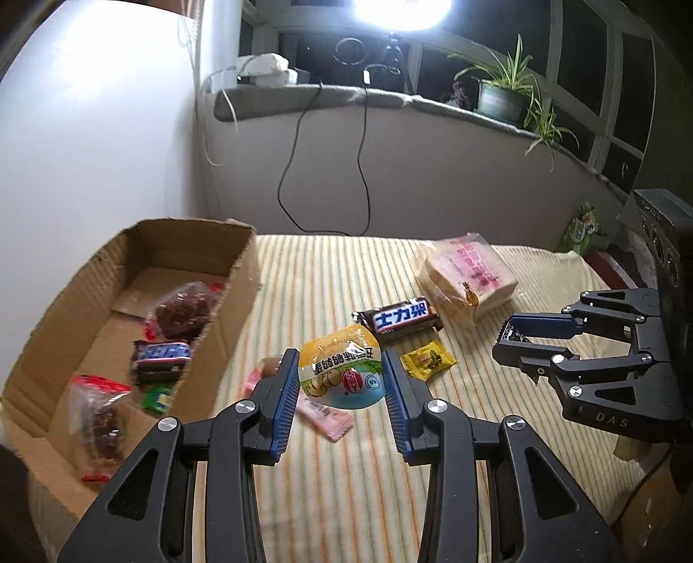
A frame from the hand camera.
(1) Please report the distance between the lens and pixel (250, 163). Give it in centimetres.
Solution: 52 cm
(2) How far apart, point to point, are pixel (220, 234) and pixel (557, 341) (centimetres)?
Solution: 38 cm
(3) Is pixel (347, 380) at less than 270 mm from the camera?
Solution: yes
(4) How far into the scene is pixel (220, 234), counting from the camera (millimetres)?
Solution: 232 mm
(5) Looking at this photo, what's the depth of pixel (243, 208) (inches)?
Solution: 24 in
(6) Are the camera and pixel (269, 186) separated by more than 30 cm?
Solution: yes
